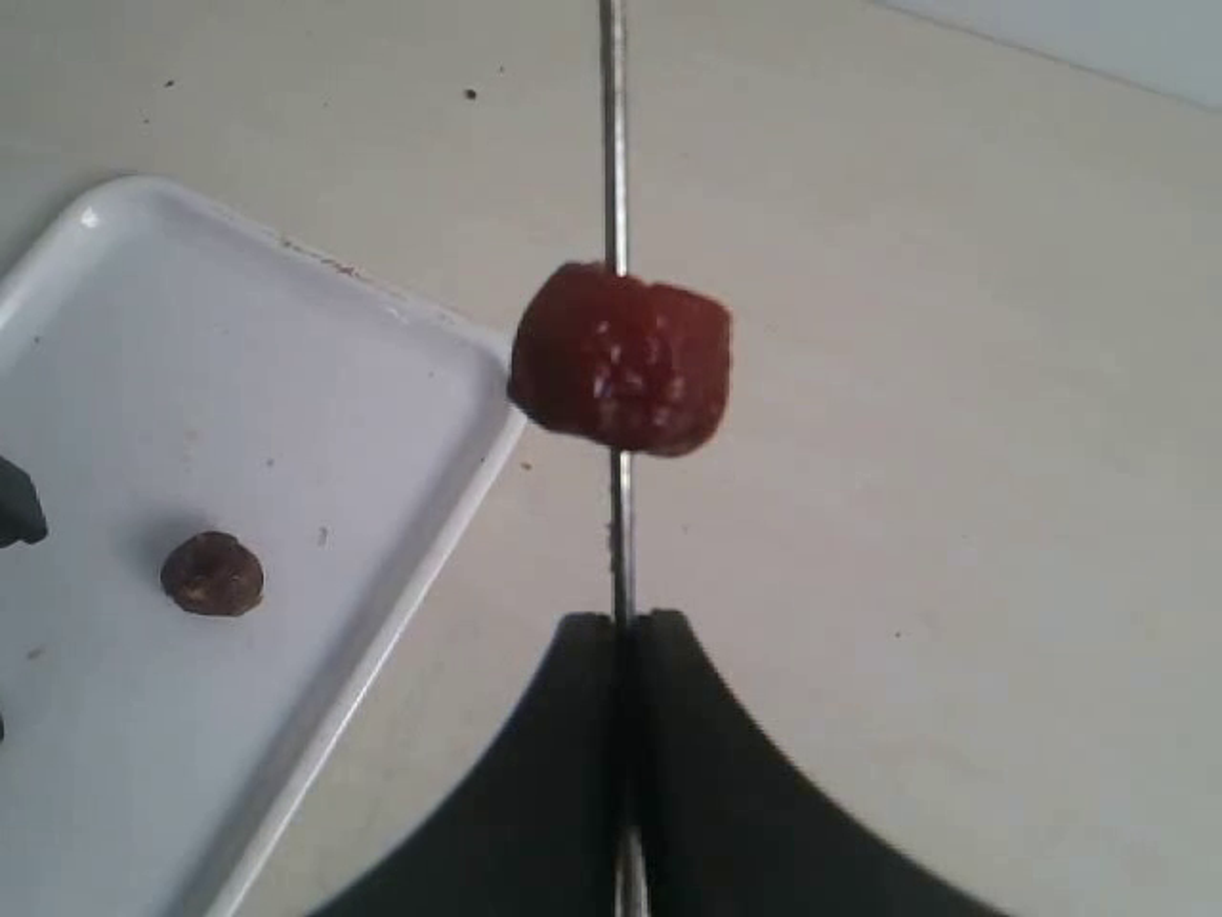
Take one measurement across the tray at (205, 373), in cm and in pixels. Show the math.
True span ~ 21.3 cm
Opposite edges: (260, 228), (260, 864)
Apparent span = 864 - 228 = 636 px
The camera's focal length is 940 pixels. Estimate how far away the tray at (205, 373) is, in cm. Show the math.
Distance = focal length * true span / apparent span = 940 * 21.3 / 636 = 31.5 cm
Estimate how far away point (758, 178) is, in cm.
35.7
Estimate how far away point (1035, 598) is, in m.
0.294
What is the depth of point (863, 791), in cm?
27.4
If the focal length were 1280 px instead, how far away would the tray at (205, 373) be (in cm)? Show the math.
Distance = focal length * true span / apparent span = 1280 * 21.3 / 636 = 42.9 cm
